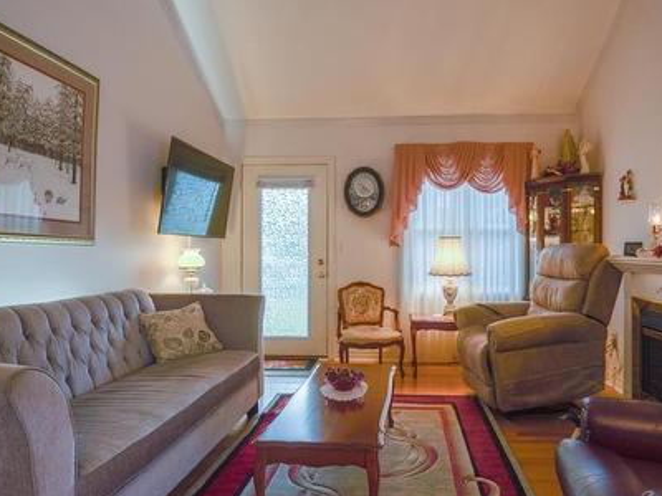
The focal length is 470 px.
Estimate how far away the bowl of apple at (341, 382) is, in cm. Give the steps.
Endpoints: (320, 385), (367, 385)
True span ≈ 22.1 cm
Span in pixels = 367 − 320 = 47 px
Distance from the camera = focal length × true span / span in pixels = 470 × 22.1 / 47 = 221.0 cm
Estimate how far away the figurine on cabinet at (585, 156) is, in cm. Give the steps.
Endpoints: (586, 139), (583, 173)
True span ≈ 30.3 cm
Span in pixels = √((586 − 583)² + (173 − 139)²) = 34 px
Distance from the camera = focal length × true span / span in pixels = 470 × 30.3 / 34 = 418.9 cm
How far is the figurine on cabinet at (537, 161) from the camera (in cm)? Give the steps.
Endpoints: (534, 143), (534, 179)
True span ≈ 33.6 cm
Span in pixels = 179 − 143 = 36 px
Distance from the camera = focal length × true span / span in pixels = 470 × 33.6 / 36 = 438.7 cm
